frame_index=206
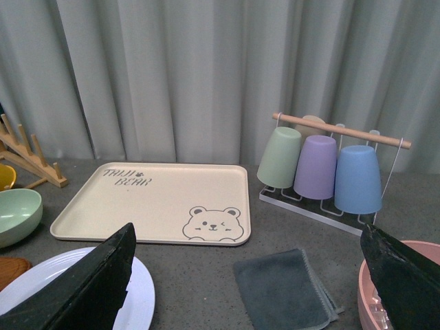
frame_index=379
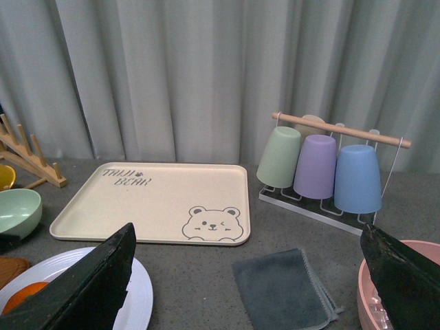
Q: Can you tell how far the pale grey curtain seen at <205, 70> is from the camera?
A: approx. 613 mm
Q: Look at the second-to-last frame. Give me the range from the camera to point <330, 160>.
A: approx. 485 mm
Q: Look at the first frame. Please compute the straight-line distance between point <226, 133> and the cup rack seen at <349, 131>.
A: approx. 298 mm
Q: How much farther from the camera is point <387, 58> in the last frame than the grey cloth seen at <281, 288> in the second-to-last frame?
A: 200 mm
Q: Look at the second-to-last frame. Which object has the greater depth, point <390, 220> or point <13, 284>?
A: point <390, 220>
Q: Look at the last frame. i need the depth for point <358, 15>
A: approx. 590 mm
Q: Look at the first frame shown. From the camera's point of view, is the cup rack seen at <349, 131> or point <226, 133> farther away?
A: point <226, 133>
